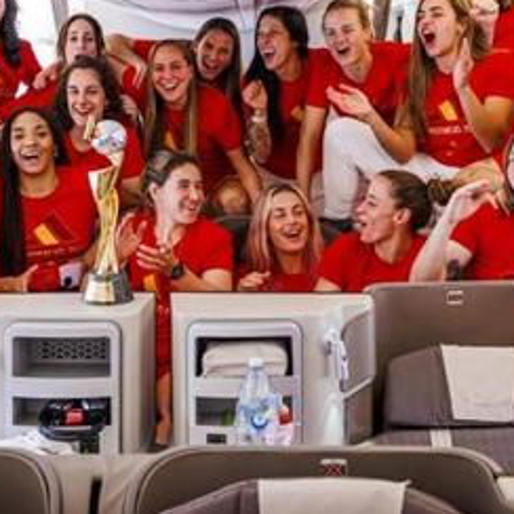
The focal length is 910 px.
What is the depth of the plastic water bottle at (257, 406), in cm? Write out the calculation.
Endpoints: (258, 357), (256, 444)
Actual span ≈ 20.2 cm
Span in pixels = √((258 − 256)² + (444 − 357)²) = 87 px
Distance from the camera = focal length × actual span / span in pixels = 910 × 20.2 / 87 = 211.3 cm
